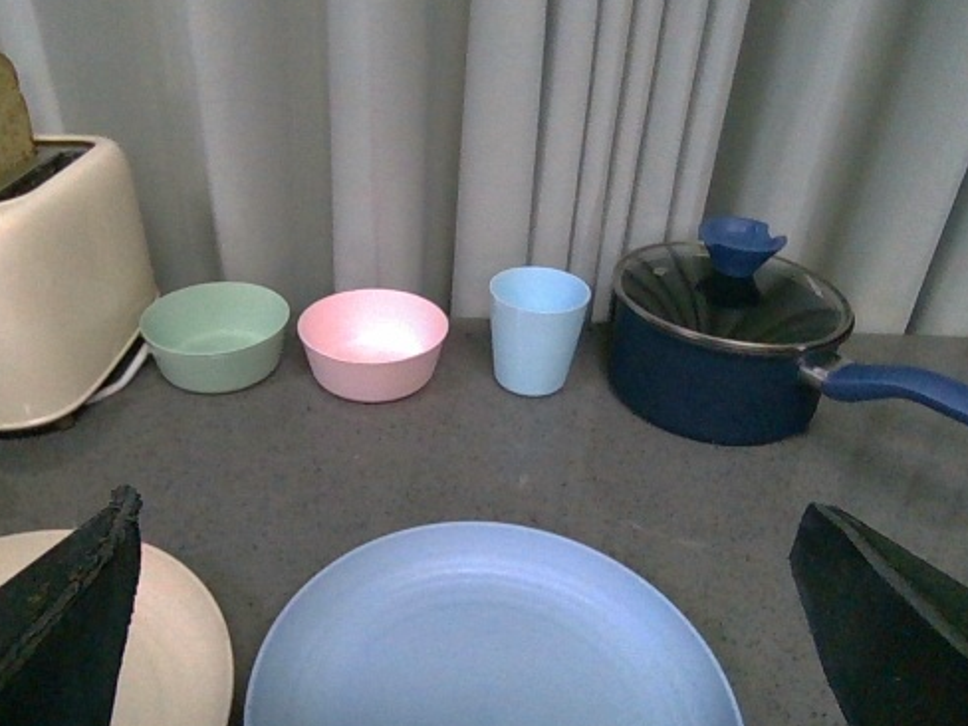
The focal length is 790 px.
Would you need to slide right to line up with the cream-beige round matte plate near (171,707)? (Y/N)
N
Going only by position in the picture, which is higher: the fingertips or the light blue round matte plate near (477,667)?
In the picture, the fingertips appear higher than the light blue round matte plate near (477,667).
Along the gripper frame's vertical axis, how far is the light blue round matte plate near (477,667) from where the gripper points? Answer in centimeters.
It's 27.2 cm down in the gripper's frame.
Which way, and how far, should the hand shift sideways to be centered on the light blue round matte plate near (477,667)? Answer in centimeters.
From here, 3.3 cm to the right.
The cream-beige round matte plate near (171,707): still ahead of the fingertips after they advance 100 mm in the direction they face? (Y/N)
Y
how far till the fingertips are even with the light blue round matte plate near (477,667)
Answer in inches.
Around 7.5 in forward.
